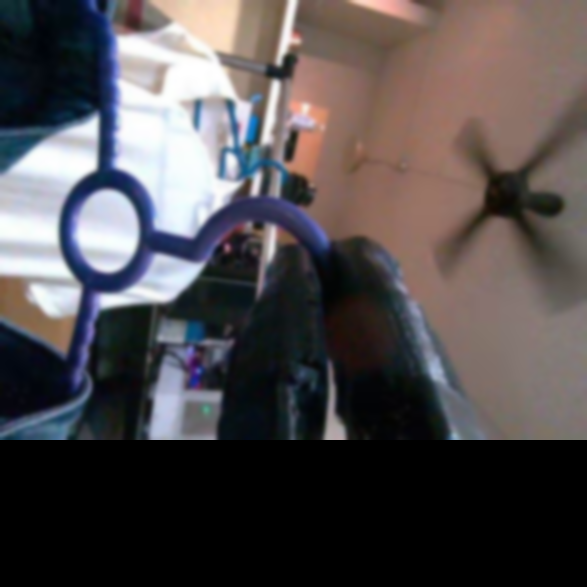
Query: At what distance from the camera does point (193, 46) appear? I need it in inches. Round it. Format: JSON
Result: {"result_in": 19}
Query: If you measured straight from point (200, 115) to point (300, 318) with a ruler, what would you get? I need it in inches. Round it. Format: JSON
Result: {"result_in": 21}
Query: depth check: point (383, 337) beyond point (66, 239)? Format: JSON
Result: {"result": false}
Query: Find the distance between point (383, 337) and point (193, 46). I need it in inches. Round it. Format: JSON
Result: {"result_in": 21}
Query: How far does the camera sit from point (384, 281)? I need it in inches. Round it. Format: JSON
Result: {"result_in": 3}
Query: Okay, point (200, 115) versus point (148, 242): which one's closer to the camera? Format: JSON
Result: {"result": "point (148, 242)"}
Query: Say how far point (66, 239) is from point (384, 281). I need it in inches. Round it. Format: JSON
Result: {"result_in": 4}
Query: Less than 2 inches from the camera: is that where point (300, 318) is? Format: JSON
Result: {"result": false}
